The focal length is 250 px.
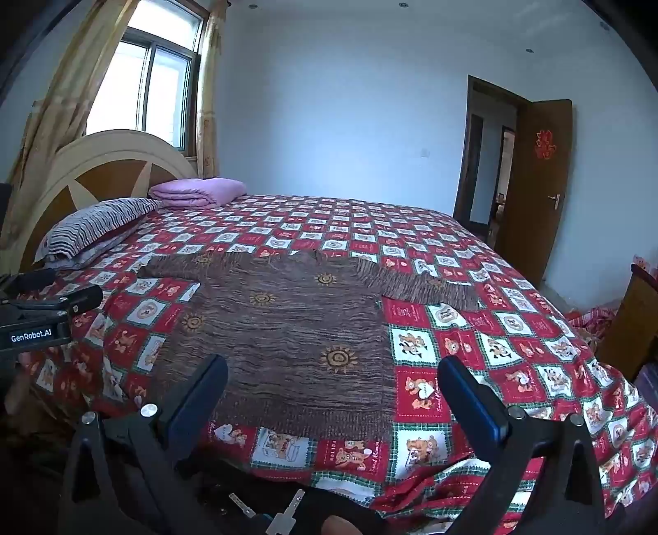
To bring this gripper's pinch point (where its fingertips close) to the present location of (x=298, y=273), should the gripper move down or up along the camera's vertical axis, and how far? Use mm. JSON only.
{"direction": "up", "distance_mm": 57}

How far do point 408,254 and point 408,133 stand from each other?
1.945 m

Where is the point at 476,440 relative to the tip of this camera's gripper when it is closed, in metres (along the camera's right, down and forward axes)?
(0.051, 0.020, -0.063)

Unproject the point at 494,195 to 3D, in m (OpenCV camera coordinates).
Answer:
(2.956, -1.566, 3.658)

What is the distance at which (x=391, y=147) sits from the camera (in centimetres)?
214.7

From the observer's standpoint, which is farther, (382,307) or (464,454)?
(382,307)

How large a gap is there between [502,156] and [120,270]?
510.0 cm

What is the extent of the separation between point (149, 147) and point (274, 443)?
5.548 feet

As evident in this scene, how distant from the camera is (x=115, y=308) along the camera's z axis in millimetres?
403

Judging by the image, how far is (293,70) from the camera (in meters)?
1.785

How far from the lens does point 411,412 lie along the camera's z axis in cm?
30.7

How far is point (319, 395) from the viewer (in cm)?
32.1

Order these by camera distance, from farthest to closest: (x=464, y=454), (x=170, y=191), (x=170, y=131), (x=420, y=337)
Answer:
(x=170, y=131), (x=170, y=191), (x=420, y=337), (x=464, y=454)

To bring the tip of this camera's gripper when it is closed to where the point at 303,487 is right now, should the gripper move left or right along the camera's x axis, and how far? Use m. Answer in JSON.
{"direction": "left", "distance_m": 0.034}

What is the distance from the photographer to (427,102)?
6.213 ft

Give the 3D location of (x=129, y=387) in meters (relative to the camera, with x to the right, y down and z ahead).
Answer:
(-0.330, 0.171, 0.286)

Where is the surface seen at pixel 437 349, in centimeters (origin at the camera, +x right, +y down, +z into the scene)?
(18.3, 11.6, 39.8)

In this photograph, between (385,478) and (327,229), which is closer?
(385,478)

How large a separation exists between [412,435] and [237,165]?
2.597m

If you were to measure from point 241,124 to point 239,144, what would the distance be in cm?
22.0

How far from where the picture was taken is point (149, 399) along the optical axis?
279 mm

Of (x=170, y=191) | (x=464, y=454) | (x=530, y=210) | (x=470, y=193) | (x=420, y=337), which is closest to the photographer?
(x=464, y=454)

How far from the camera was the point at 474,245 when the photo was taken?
37.10 inches

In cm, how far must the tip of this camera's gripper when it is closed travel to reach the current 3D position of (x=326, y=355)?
25.8

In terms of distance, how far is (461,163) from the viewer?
85.18 inches

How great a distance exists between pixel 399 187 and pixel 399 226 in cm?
147.8

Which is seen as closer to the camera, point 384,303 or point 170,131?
point 384,303
